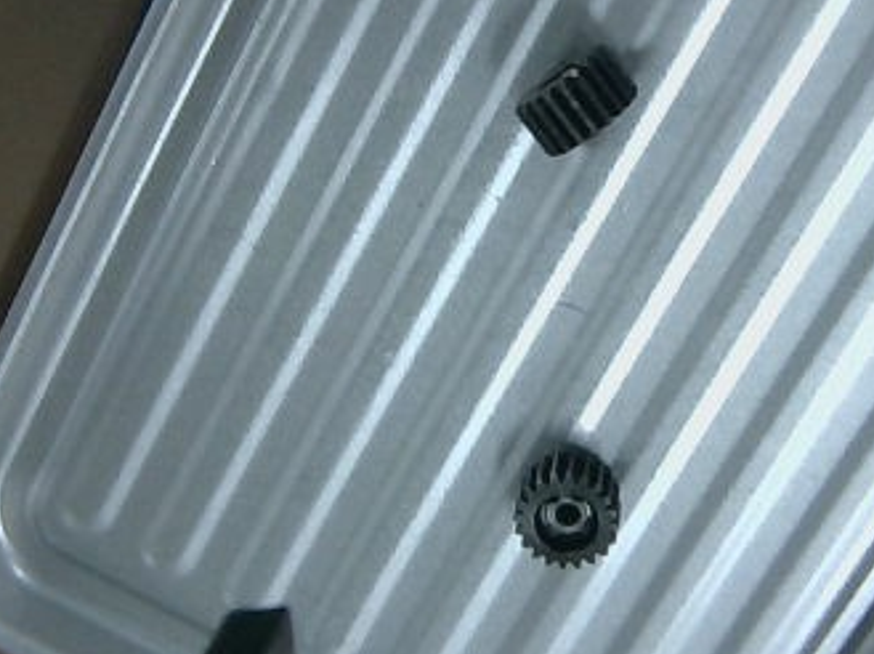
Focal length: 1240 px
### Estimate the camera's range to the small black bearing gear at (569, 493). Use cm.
24.7 centimetres

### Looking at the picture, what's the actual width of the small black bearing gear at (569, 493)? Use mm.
20 millimetres

